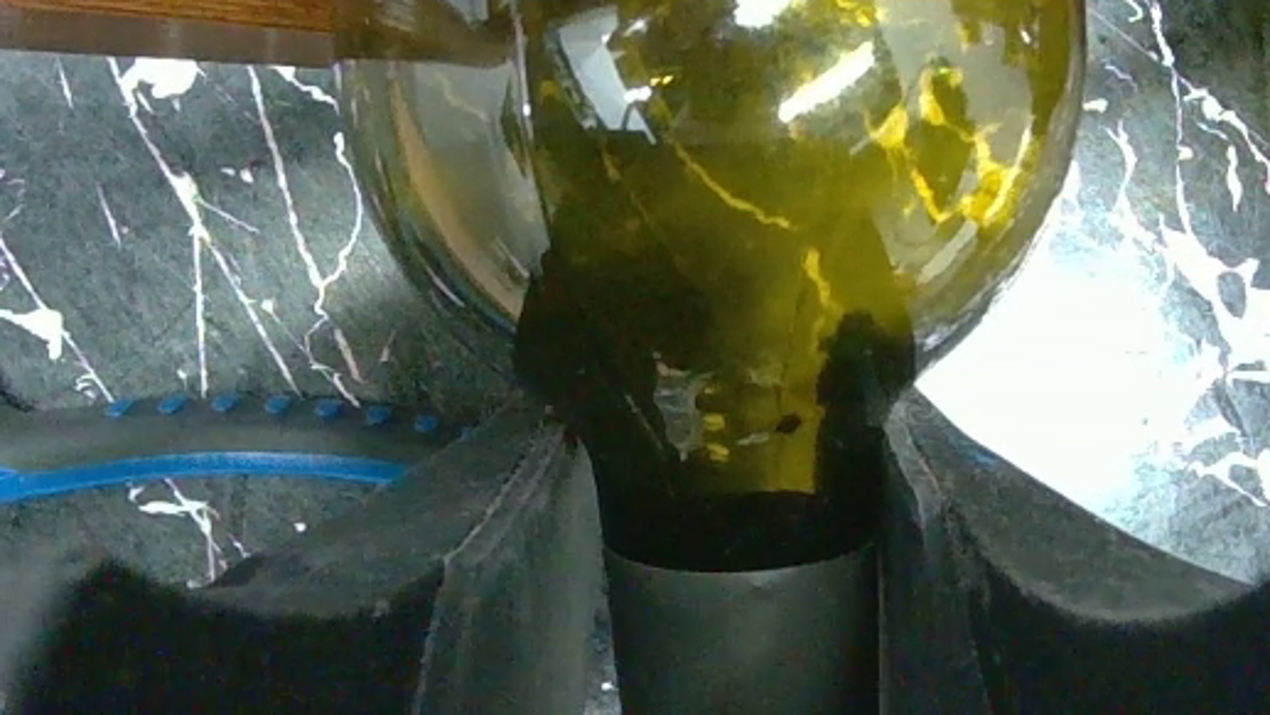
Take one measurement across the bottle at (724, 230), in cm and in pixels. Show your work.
True size ~ 6.5 cm
Opposite edges: (392, 241), (1040, 220)
Apparent size = sqrt((1040 - 392)**2 + (241 - 220)**2) = 648 px
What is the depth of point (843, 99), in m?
0.09
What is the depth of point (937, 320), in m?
0.10
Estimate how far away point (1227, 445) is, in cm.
20.7
